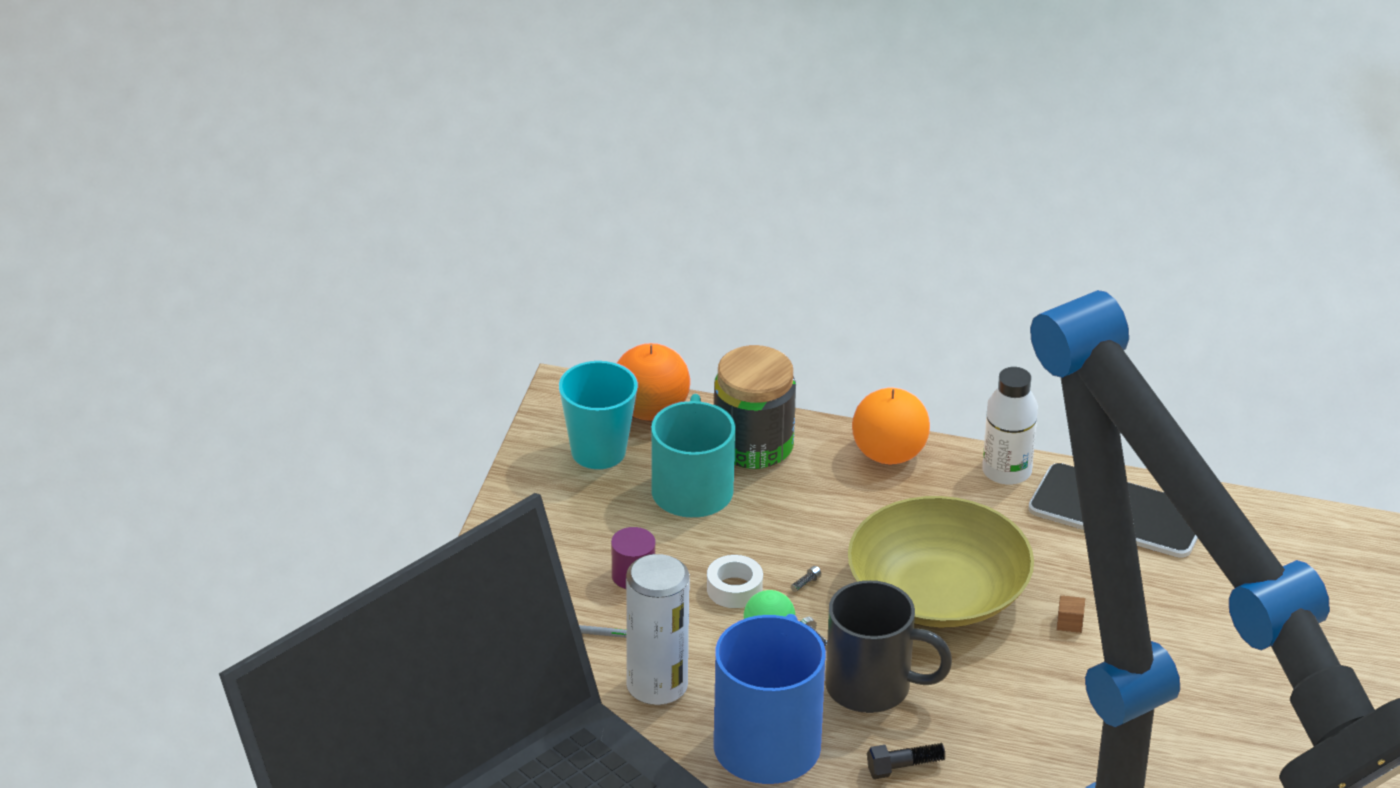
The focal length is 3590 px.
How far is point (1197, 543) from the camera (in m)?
3.266
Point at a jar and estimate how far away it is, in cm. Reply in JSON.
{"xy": [758, 403], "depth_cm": 328.7}
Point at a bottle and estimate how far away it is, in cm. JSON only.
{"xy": [1010, 428], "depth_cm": 328.4}
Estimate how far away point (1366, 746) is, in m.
2.633
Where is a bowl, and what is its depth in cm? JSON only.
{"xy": [944, 557], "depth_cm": 324.0}
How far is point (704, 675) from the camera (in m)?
3.123
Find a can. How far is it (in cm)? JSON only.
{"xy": [657, 629], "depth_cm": 303.2}
